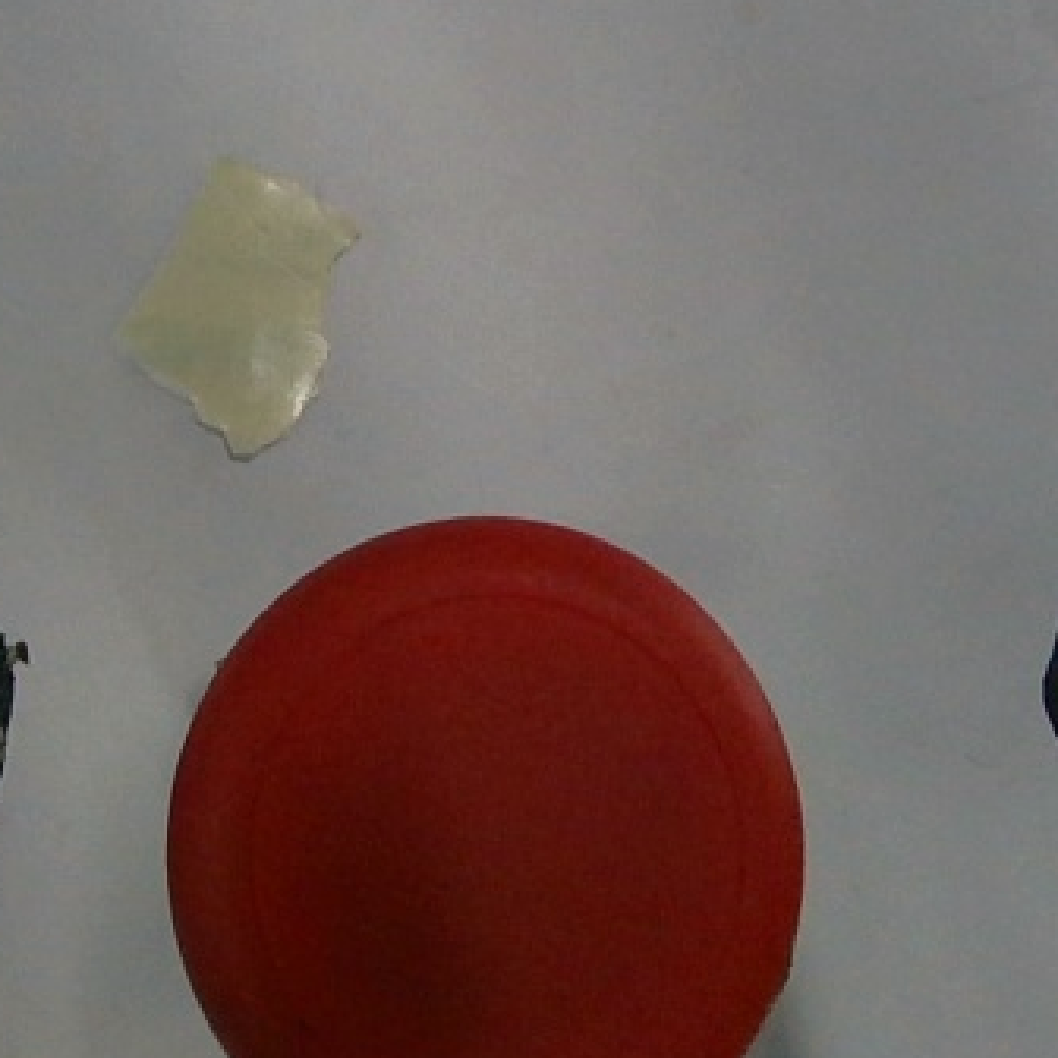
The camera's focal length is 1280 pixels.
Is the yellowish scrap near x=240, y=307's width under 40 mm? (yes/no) Yes.
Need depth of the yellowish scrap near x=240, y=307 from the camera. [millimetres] 151
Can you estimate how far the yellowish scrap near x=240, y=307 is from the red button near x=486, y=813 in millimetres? 89
